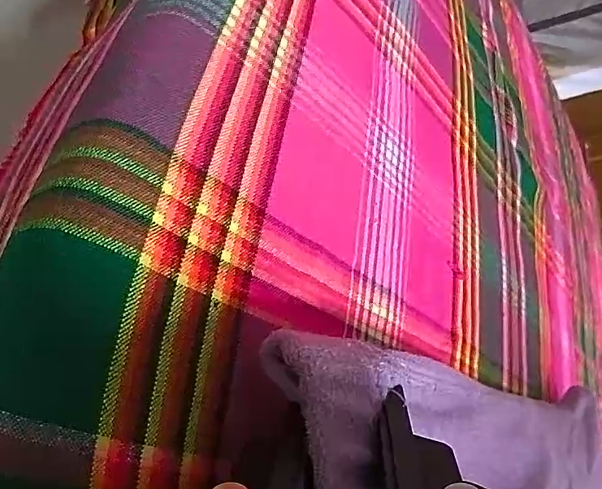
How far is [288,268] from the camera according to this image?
0.137 meters

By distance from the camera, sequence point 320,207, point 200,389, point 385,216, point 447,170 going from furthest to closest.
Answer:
point 447,170
point 385,216
point 320,207
point 200,389

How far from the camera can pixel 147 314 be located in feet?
0.332

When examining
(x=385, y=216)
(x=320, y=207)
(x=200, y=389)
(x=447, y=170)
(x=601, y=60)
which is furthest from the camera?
(x=601, y=60)

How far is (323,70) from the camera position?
168 millimetres

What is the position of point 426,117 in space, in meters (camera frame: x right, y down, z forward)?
(0.059, -0.061, 0.230)

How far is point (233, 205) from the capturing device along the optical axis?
12.6 centimetres

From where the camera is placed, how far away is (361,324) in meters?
0.157

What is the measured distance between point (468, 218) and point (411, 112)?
0.211ft

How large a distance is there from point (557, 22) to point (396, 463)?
1948 millimetres

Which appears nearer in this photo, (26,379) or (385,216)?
(26,379)

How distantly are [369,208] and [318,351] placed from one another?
0.074m

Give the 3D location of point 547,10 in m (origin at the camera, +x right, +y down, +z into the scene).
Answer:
(0.871, -0.864, 1.532)

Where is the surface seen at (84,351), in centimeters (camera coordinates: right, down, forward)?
(-4.2, 2.0, 8.9)

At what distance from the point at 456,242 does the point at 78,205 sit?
17.7 centimetres

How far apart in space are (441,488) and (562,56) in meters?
2.054

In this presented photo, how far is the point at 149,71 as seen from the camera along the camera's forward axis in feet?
0.374

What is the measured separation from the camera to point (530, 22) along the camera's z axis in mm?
1601

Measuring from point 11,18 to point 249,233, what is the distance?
2.944 ft

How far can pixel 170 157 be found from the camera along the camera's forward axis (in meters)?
0.113

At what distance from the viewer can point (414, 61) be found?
233 millimetres

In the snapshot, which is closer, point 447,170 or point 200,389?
point 200,389

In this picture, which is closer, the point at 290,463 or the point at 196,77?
the point at 290,463
